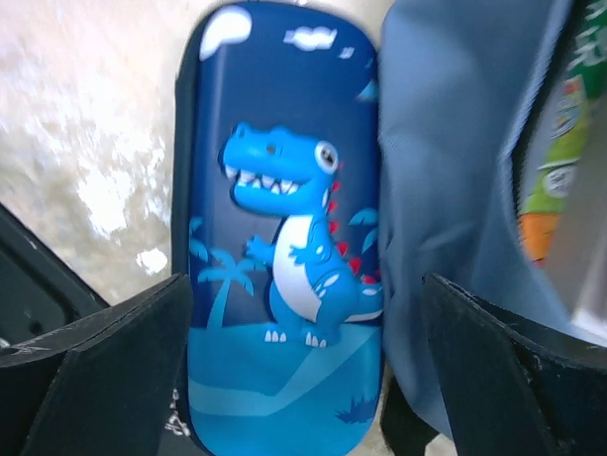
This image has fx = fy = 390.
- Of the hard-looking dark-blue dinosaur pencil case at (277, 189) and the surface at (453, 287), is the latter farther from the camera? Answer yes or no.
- No
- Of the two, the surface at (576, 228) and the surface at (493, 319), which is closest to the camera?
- The surface at (493, 319)
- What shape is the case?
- Rectangle with rounded corners
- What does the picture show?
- A dark-blue case with a raised blue cartoon dinosaur lies on a pale speckled surface between dark gripper fingers, beside grey-blue fabric.
